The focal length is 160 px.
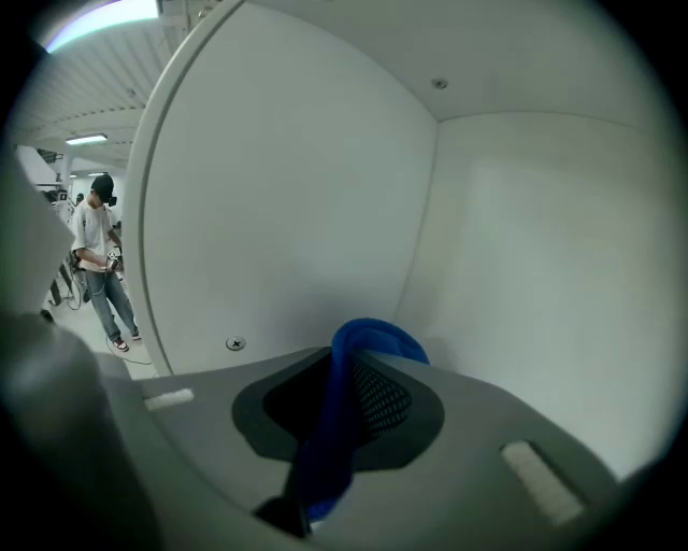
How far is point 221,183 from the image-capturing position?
75 mm

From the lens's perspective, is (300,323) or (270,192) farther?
(300,323)

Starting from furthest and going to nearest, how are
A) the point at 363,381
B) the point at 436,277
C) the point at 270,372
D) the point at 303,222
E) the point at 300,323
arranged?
the point at 436,277 > the point at 300,323 > the point at 303,222 > the point at 363,381 > the point at 270,372

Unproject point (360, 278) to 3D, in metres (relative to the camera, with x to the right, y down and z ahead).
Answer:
(0.015, 0.006, 0.158)

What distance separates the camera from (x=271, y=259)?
107 mm

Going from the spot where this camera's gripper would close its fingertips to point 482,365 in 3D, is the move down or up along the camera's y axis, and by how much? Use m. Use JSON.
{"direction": "down", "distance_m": 0.040}

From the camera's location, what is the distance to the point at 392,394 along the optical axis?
0.064 metres

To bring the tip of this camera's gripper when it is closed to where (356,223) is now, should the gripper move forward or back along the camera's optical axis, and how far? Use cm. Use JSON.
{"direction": "forward", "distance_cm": 2.9}

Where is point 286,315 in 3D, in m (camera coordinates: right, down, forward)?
(-0.048, 0.036, 0.126)

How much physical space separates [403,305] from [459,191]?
152mm

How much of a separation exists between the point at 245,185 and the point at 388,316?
0.202 m

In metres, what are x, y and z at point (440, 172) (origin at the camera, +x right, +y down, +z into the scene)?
(0.114, -0.119, 0.160)

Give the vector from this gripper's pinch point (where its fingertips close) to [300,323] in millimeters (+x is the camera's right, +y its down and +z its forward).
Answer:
(-32, -8, 29)

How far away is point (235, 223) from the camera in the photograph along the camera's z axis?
87mm

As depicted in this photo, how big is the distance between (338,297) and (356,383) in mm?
76

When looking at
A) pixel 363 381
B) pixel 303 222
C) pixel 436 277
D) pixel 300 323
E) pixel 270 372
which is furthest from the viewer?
pixel 436 277

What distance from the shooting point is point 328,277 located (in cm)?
13.7

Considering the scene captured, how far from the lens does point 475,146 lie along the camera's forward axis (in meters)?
0.121

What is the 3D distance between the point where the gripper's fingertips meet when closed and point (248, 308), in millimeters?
69

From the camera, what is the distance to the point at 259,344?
119mm

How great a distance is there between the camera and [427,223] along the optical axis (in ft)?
0.584

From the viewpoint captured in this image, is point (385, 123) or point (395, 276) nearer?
point (385, 123)

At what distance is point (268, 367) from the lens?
7.0cm

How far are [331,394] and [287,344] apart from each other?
0.062m

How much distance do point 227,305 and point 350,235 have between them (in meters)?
0.110

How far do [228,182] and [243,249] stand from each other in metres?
0.042

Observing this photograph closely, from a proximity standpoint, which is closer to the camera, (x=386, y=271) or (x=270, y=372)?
(x=270, y=372)
